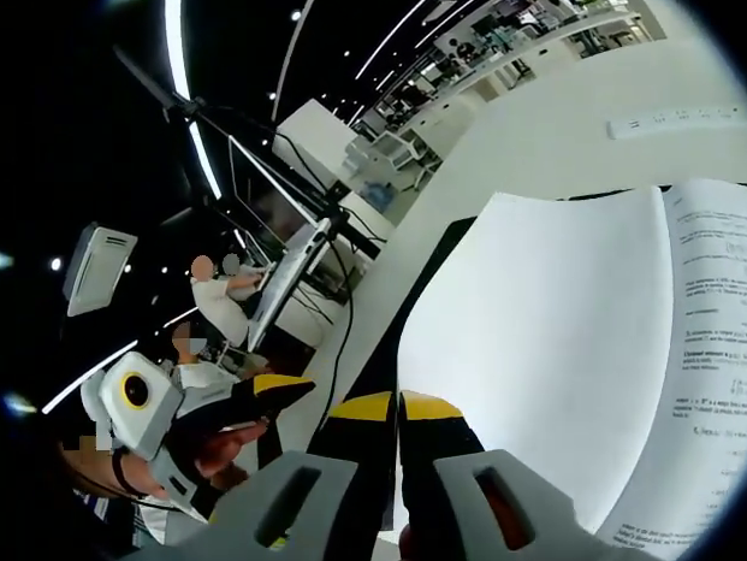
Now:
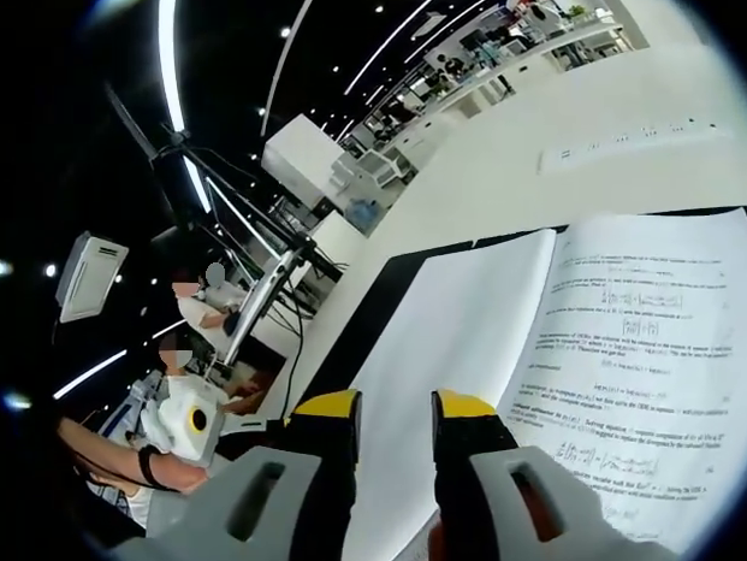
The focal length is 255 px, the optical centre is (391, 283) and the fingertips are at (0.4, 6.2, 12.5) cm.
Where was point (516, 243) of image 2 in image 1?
[619, 198]
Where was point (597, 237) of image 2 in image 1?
[706, 195]
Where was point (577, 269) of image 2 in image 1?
[701, 222]
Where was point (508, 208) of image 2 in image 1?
[585, 171]
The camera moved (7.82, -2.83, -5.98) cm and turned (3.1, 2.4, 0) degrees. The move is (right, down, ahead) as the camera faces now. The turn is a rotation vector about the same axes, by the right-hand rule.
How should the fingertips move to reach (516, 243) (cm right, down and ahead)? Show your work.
Match in image 1: (619, 198)
Lens distortion: too large to triangulate
Estimated depth ~ 21.2 cm
Right of the camera ~ 11.5 cm
Down from the camera ~ -3.7 cm
From the fingertips = (right, down, depth) - fingertips = (11.5, -3.7, 21.2) - (0.4, 6.2, 12.5) = (11.1, -9.9, 8.7) cm
Would closing now pinch that exact spot? no
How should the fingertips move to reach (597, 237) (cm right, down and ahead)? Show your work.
Match in image 1: (706, 195)
Lens distortion: too large to triangulate
Estimated depth ~ 13.5 cm
Right of the camera ~ 14.7 cm
Down from the camera ~ -3.3 cm
From the fingertips = (right, down, depth) - fingertips = (14.7, -3.3, 13.5) - (0.4, 6.2, 12.5) = (14.3, -9.5, 1.0) cm
Would closing now pinch that exact spot? no
